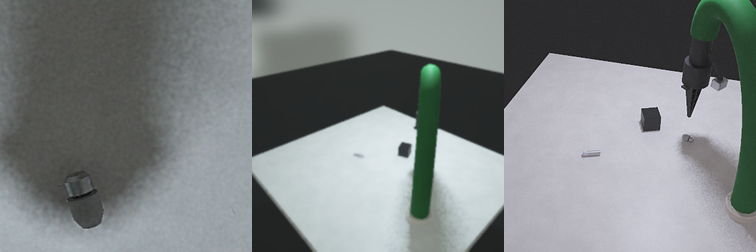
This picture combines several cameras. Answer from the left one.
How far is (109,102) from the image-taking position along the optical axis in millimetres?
223

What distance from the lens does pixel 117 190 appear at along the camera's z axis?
0.227 metres

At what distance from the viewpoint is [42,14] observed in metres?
0.212

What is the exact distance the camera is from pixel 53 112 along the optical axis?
216 millimetres
